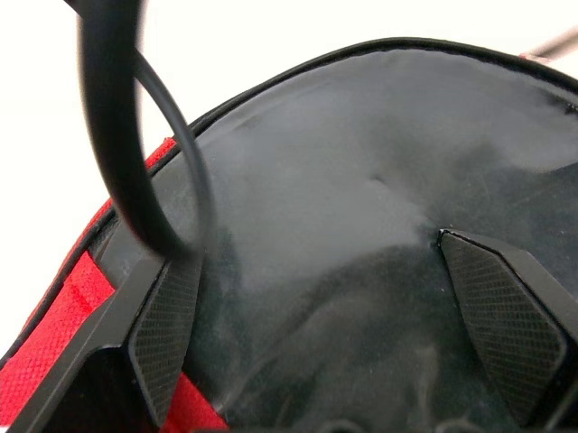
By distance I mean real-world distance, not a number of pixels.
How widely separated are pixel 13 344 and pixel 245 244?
0.236ft

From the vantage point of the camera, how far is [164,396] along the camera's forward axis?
0.069 metres

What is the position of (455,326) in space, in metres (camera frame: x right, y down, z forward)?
(0.043, 0.028, 0.090)

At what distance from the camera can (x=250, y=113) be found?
133 millimetres

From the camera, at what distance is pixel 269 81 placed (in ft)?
0.461

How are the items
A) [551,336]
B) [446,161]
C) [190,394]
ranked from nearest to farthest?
[551,336] → [190,394] → [446,161]

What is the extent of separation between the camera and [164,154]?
0.126 meters

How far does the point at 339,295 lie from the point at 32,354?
0.252 feet

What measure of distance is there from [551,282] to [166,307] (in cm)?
7.7

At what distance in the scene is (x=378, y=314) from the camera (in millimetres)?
95

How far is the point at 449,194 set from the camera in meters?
0.109

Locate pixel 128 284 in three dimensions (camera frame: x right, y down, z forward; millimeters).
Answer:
(-31, 14, 71)

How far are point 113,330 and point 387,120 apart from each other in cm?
10.2

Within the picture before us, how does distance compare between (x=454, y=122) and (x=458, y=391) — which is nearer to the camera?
(x=458, y=391)

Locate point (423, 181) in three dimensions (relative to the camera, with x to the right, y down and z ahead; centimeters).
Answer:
(4.3, -1.1, 11.1)

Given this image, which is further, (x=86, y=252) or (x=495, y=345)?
(x=86, y=252)

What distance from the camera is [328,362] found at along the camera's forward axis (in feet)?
0.294

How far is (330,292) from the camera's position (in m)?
0.098

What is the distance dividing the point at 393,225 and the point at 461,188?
2.5 cm

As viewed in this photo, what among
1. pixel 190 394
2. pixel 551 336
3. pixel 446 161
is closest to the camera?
pixel 551 336

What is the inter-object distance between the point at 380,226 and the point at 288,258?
0.095ft

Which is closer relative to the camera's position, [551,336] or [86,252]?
[551,336]

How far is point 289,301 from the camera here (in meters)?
0.097
